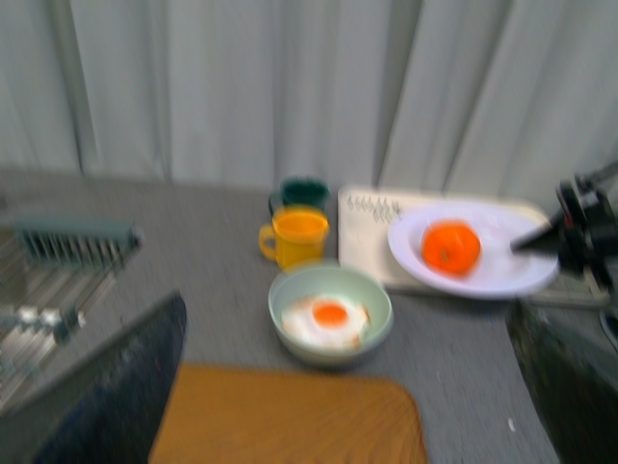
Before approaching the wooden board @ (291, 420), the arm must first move 0.026 meters left and 0.253 meters down.
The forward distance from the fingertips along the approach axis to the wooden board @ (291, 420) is 0.142 meters.
